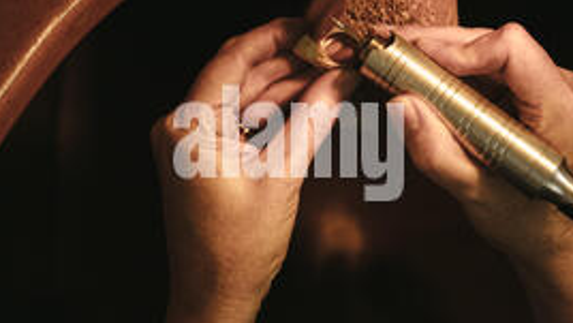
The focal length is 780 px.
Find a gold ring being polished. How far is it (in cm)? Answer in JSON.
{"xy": [319, 45], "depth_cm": 37.5}
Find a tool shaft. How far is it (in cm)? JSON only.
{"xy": [482, 127], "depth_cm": 35.3}
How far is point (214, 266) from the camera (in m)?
0.418
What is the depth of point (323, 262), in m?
0.574
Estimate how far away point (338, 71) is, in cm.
39.3
